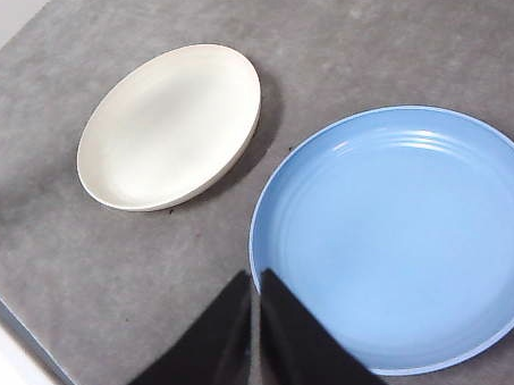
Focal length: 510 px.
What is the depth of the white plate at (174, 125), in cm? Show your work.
Physical size ≈ 19.6 cm
Opposite edges: (98, 200), (243, 56)
Apparent size = √((243 − 98)² + (200 − 56)²) = 204 px
Distance = focal length × physical size / apparent size = 510 × 19.6 / 204 = 49.0 cm
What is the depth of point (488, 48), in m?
0.427
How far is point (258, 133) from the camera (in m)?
0.476
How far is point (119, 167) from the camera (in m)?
0.511
